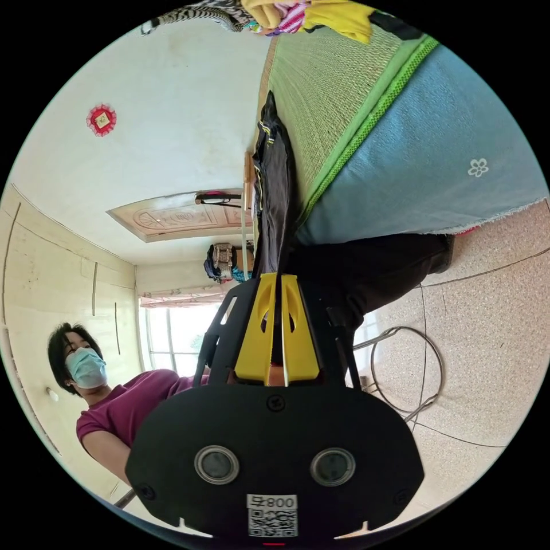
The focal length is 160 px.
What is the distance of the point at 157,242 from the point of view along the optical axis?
213.5 centimetres

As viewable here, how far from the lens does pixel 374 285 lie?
0.769ft

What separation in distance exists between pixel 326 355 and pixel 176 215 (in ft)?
7.439

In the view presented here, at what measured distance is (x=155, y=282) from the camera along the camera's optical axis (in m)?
2.821

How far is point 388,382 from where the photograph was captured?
59.3cm

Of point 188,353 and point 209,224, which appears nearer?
point 209,224

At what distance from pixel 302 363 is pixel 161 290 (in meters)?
3.682

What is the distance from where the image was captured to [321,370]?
0.060 m

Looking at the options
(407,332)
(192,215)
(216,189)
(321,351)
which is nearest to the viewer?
(321,351)

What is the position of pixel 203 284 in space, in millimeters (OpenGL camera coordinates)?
(-1492, -127, -3064)

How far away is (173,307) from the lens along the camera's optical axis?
2.865m

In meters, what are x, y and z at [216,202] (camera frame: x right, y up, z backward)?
(-0.630, 0.794, -1.505)

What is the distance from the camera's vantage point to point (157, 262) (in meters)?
2.824

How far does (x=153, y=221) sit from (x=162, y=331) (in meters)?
2.518

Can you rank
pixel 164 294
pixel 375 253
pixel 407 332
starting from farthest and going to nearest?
pixel 164 294 → pixel 407 332 → pixel 375 253

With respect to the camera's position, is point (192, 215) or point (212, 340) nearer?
point (212, 340)

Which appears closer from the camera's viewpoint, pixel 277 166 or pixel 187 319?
pixel 277 166

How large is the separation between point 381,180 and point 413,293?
24.87 inches

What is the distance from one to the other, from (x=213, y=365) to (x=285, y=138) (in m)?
0.385

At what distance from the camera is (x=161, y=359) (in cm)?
286.2

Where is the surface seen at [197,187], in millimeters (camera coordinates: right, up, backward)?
(-781, 895, -1312)

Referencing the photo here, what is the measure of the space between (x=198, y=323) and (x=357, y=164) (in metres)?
3.690

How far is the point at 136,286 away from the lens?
269.0 centimetres
